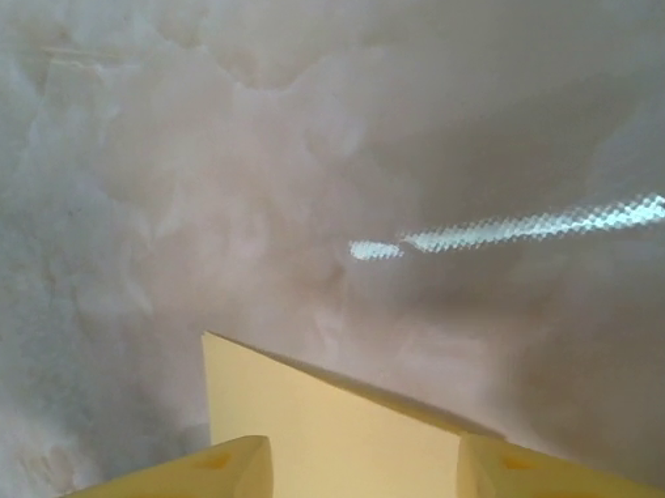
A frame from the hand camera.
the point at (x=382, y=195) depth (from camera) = 10.6 cm
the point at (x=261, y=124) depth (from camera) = 12.4 cm
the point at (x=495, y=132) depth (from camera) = 8.9 cm
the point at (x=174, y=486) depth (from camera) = 7.1 cm
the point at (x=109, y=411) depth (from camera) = 20.3 cm
